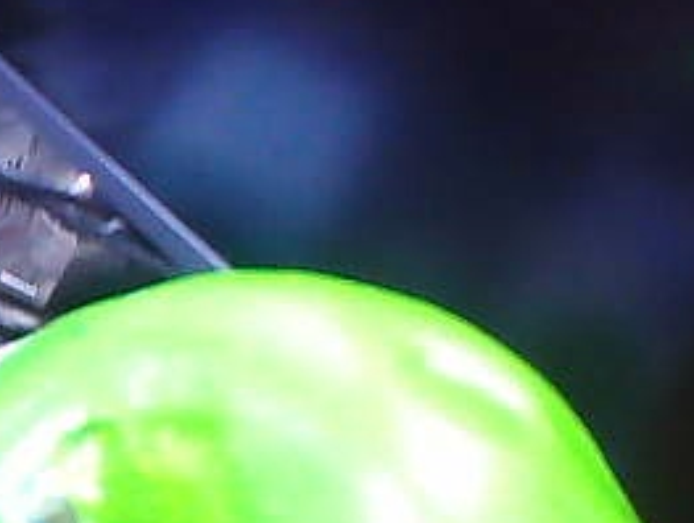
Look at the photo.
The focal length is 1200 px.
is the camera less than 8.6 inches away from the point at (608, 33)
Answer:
No.
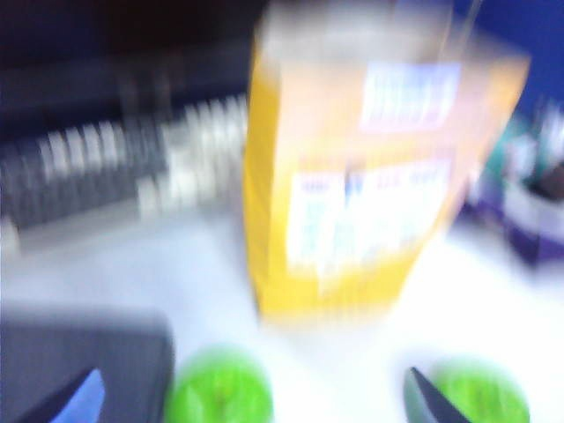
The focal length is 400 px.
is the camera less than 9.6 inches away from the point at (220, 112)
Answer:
No.
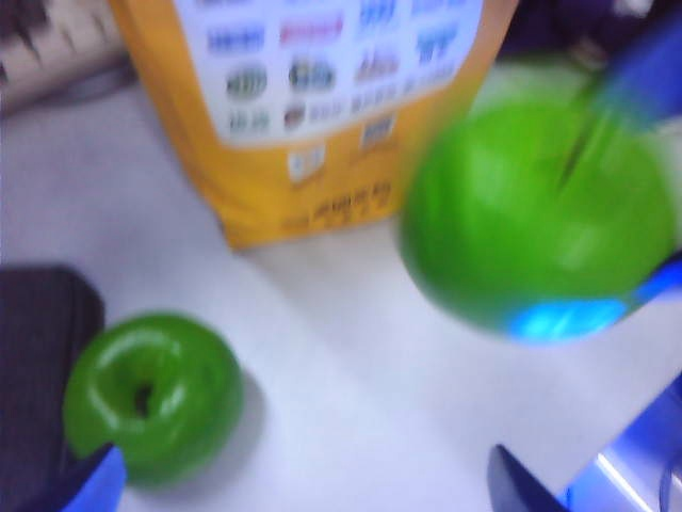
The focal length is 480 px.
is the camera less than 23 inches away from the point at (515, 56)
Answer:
Yes.
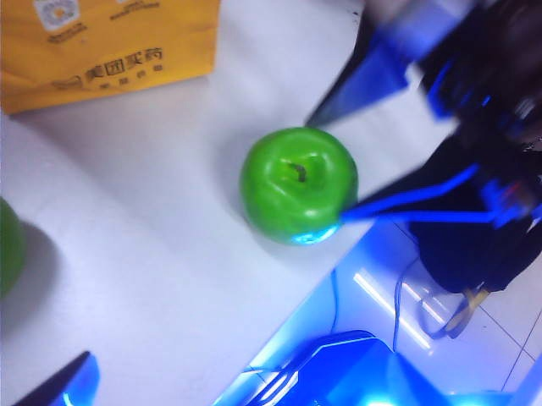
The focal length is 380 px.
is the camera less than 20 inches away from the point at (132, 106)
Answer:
Yes.
